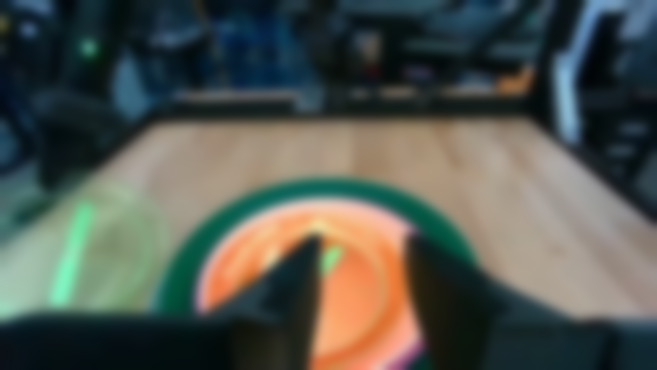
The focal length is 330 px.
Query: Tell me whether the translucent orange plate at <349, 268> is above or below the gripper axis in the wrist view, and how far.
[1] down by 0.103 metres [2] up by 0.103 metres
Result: [1] down by 0.103 metres
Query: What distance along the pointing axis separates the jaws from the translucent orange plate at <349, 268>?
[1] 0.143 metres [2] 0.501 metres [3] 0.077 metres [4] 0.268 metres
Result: [1] 0.143 metres
